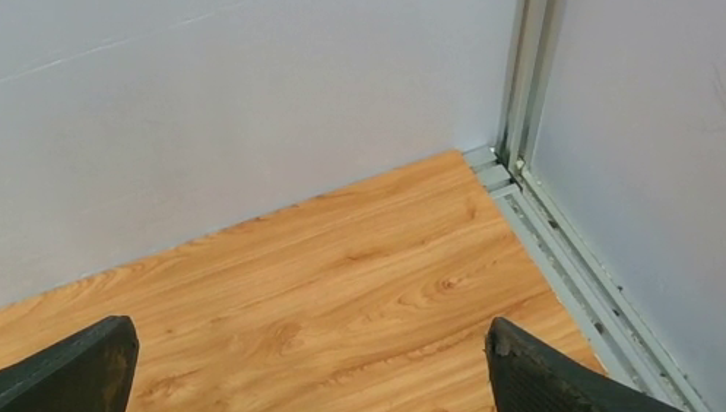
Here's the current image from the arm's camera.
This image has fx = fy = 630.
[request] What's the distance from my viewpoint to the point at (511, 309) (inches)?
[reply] 22.2 inches
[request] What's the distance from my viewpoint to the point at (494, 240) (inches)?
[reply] 24.1 inches
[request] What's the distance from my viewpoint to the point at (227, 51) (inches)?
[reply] 19.7 inches
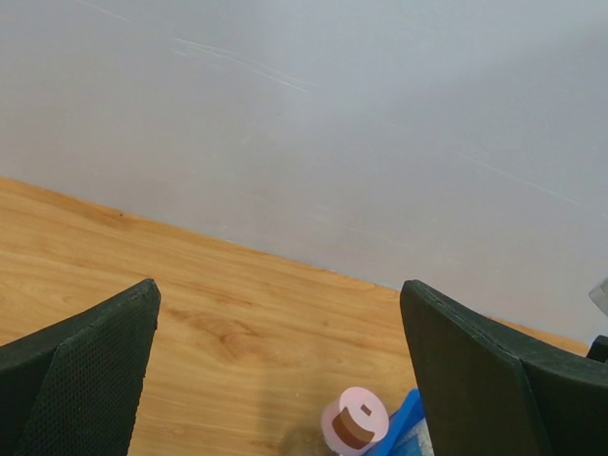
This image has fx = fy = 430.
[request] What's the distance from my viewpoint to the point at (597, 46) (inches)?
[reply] 17.3 inches
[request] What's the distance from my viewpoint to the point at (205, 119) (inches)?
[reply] 18.2 inches
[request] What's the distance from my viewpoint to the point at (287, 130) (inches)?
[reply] 18.8 inches
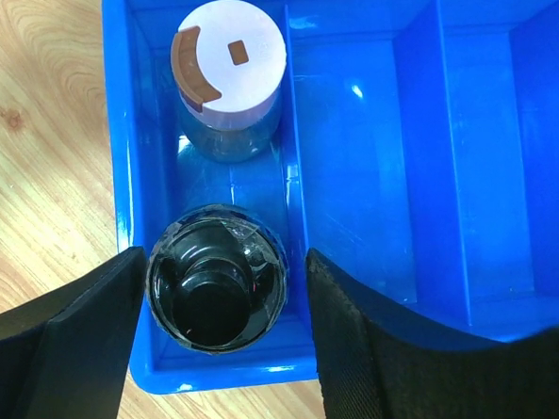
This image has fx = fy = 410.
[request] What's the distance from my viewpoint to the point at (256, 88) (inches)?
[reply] 6.4 inches
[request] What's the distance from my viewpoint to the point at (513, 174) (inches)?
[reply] 11.6 inches
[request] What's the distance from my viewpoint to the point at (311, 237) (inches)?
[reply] 10.9 inches
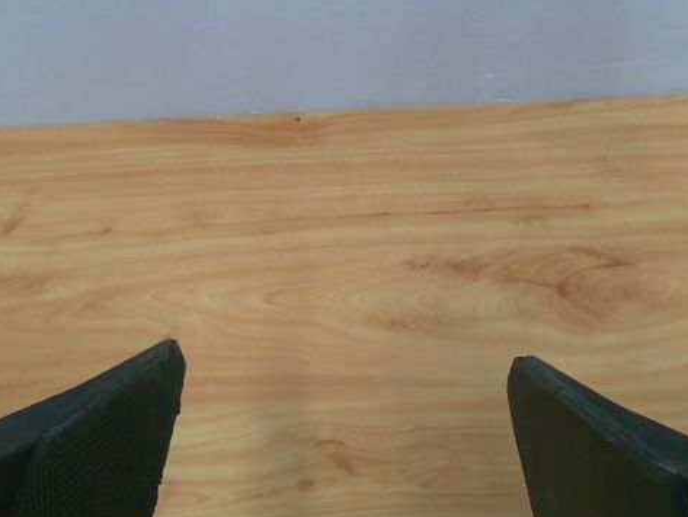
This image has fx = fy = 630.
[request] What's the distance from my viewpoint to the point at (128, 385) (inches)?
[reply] 4.5 inches
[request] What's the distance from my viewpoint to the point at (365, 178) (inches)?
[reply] 16.0 inches
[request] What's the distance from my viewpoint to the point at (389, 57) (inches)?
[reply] 16.1 inches
